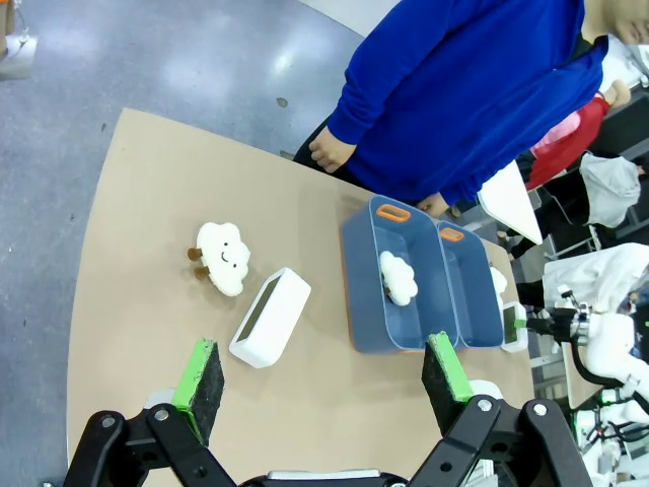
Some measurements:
the depth at the spot at (172, 160)?
Answer:
54 centimeters
How far back from the lens is the spot at (296, 263)?
Answer:
61 centimeters
I need to know: is the spot at (470, 110) over 100 centimeters from the camera? Write 1 for yes and 0 for no.
Answer:
0
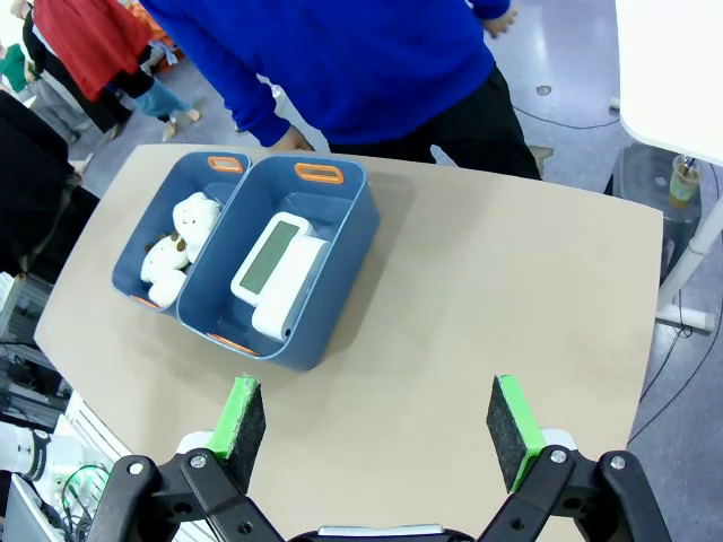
the depth at the spot at (281, 355)?
Answer:
44 centimeters
How far back from the lens is the spot at (632, 28)?
Answer:
59 centimeters
I need to know: is the spot at (569, 338) over 20 centimeters from the camera? Write 1 for yes and 0 for no.
Answer:
1
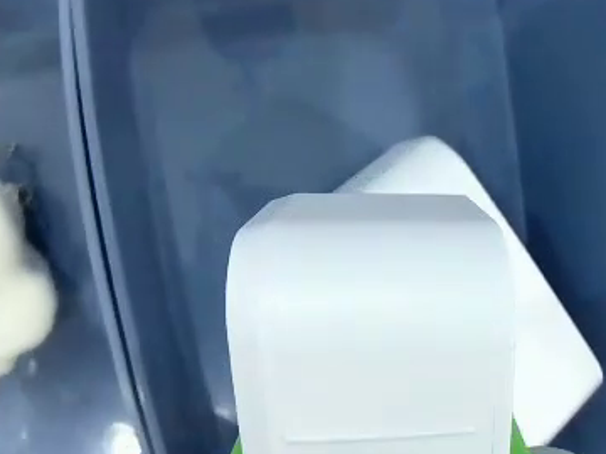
the depth at the spot at (327, 103)?
Answer:
28 centimeters
How far back from the lens is the spot at (457, 52)?
Answer:
29 centimeters
I need to know: is the spot at (371, 259) over 6 centimeters from the camera? Write 1 for yes and 0 for no.
Answer:
1
